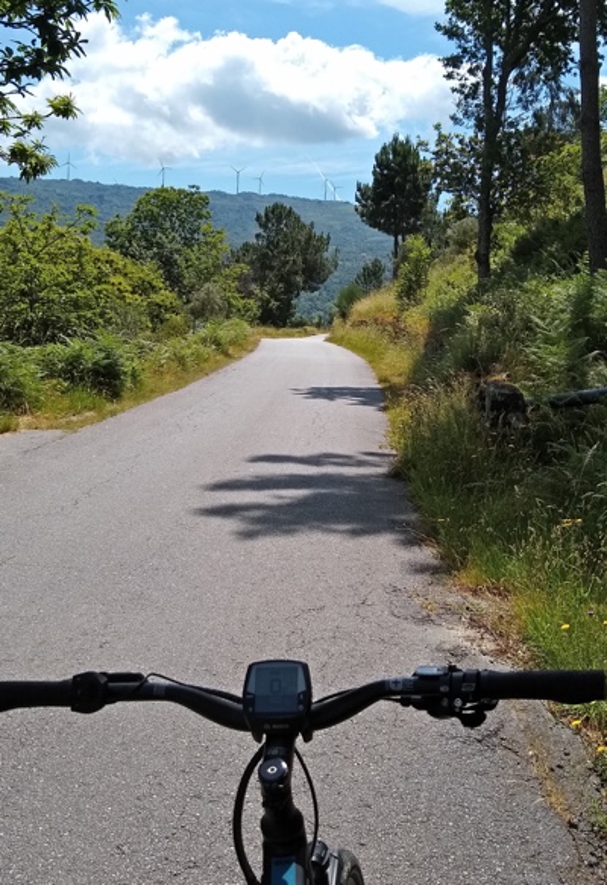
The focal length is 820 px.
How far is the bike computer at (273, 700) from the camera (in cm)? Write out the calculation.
Opposite edges: (259, 661), (259, 740)
Physical size ~ 12.6 cm
Size in the image = 740 - 661 = 79 px
Depth = focal length * physical size / size in the image = 820 * 12.6 / 79 = 130.8 cm
